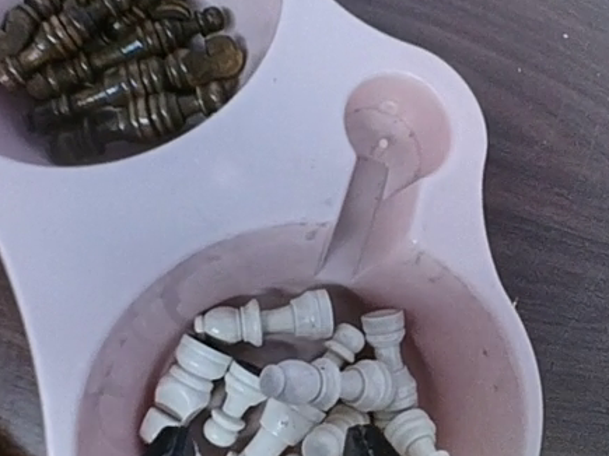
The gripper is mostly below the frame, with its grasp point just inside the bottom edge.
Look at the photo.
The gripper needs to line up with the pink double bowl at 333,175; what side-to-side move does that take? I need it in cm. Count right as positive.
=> 1.7
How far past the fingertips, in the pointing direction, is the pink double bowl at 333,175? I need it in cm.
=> 5.4
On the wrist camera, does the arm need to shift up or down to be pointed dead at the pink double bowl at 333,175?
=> up
